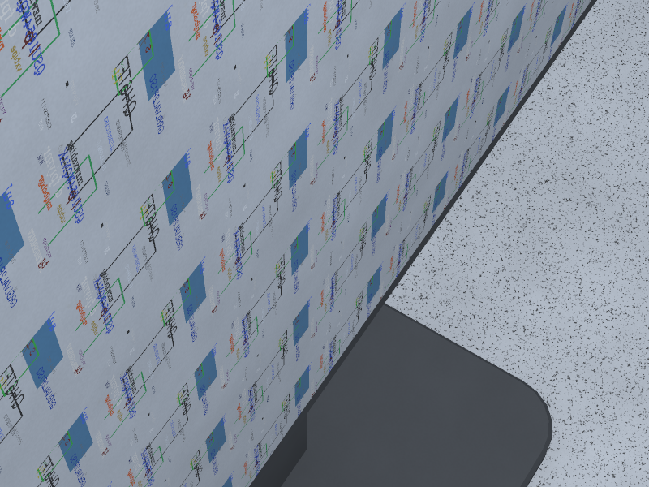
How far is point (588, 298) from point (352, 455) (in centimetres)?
14.3

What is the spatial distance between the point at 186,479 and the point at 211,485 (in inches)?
1.22

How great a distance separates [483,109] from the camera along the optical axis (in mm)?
571

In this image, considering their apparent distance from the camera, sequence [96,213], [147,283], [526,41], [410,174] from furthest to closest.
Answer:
[526,41], [410,174], [147,283], [96,213]

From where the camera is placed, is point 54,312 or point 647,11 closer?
point 54,312

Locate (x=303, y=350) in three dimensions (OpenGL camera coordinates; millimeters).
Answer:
(-8, -38, -509)

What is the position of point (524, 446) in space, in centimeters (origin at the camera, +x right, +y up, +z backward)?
(8.9, -9.1, -64.1)

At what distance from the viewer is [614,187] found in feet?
2.370

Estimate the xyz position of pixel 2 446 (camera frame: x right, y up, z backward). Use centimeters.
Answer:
(-7.2, -4.5, -32.0)

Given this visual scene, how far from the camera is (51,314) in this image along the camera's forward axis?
1.012 ft

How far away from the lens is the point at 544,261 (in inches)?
27.57

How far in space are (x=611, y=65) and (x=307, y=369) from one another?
31.5cm

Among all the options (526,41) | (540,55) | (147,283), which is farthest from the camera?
(540,55)

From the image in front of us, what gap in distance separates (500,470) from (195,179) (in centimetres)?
33.3

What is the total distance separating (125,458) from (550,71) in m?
0.429

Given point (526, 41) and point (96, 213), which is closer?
point (96, 213)

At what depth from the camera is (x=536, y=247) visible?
2.310 feet

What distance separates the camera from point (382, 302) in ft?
1.917

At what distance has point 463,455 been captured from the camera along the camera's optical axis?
25.13 inches

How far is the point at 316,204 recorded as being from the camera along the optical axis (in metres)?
0.438

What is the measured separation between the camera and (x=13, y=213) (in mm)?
271

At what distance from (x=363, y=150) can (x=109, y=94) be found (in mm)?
179

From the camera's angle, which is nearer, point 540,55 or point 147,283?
point 147,283
